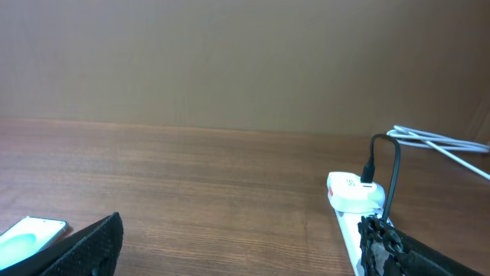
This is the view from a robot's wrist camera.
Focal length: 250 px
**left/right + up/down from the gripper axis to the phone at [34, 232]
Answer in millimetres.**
Left by 267mm and down by 170mm

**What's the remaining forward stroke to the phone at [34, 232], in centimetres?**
16.2cm

